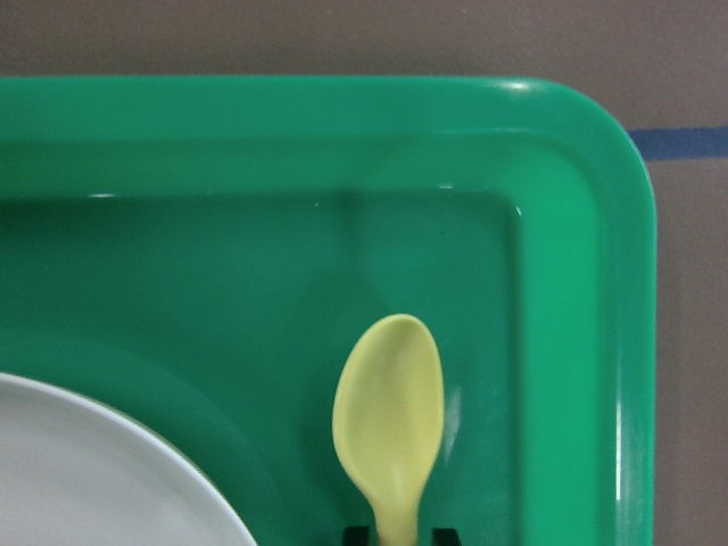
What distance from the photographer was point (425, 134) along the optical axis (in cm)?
12.8

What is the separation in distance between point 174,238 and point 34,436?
0.068 m

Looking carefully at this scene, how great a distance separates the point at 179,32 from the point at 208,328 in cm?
8.8

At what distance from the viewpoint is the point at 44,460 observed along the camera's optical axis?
14.9 cm

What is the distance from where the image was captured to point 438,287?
163 millimetres

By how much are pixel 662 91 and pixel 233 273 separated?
0.487 ft

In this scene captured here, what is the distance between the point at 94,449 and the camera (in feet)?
0.488

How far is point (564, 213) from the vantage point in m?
0.151

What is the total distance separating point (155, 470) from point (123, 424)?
0.017 metres

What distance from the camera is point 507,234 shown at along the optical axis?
0.163 m

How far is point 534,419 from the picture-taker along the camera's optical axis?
167mm

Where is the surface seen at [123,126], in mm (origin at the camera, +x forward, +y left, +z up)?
(120, 55, 34)

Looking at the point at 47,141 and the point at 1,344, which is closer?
the point at 47,141

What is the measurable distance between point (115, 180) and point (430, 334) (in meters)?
0.102

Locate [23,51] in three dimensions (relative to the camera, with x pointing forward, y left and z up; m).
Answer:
(0.152, 0.099, 0.065)

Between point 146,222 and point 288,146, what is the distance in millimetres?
51

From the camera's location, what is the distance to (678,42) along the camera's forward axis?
0.170 meters

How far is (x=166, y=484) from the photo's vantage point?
0.149m

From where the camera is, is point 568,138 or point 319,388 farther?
point 319,388

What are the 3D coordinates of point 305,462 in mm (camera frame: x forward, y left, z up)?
(163, 18, -58)

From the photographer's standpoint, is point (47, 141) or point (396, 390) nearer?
point (47, 141)
